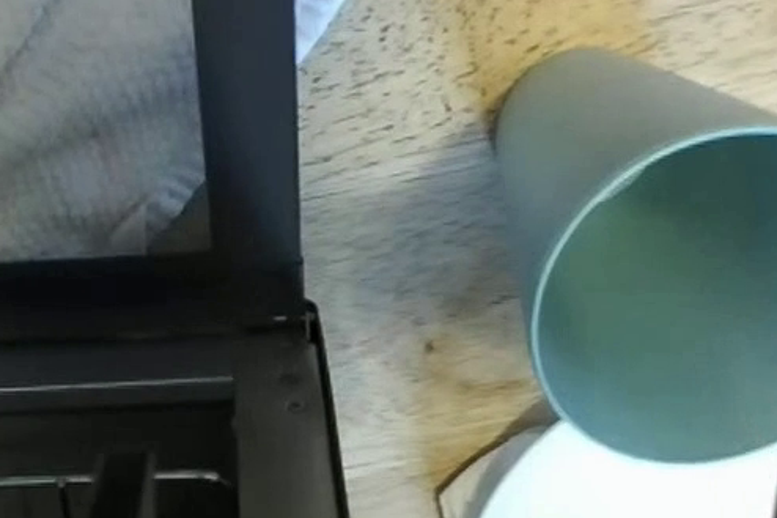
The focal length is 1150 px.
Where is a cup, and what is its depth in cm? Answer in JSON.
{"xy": [707, 227], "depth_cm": 32.5}
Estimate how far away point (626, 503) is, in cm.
44.4
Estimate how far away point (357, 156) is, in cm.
38.6
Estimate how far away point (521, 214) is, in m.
0.300
